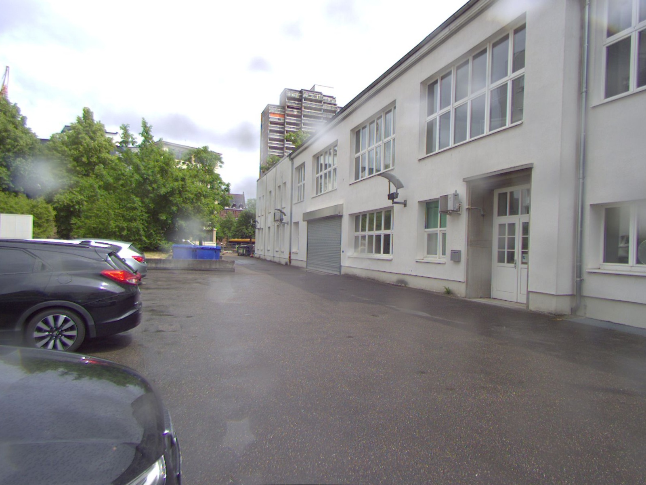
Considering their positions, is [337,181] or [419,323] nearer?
[419,323]

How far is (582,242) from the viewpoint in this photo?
9.41 m

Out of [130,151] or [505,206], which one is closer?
[505,206]

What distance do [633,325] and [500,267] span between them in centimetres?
409

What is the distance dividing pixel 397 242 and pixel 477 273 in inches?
163

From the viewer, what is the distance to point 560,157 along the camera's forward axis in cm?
951

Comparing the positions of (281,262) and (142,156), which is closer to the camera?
(142,156)

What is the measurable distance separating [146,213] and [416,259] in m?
20.1

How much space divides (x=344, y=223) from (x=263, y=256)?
21.2 meters

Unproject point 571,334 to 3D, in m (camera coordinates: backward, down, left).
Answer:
(-9.44, 2.05, -5.75)

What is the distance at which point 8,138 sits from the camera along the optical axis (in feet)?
110

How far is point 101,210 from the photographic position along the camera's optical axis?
971 inches

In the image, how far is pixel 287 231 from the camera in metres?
32.2

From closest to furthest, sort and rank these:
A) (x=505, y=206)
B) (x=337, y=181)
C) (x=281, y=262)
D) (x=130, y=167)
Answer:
1. (x=505, y=206)
2. (x=337, y=181)
3. (x=130, y=167)
4. (x=281, y=262)

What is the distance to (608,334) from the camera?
8.76m

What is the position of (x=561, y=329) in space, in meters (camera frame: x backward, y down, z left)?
(-9.54, 1.95, -5.59)

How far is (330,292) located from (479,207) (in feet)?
17.0

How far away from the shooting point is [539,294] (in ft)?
32.2

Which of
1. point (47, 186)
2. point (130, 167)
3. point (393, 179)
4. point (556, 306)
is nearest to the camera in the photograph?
point (556, 306)

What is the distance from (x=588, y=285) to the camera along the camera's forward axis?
925 centimetres

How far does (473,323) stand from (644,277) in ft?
16.0

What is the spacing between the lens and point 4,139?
34.0 m

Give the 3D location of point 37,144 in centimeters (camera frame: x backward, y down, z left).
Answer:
(-3748, -909, 2764)
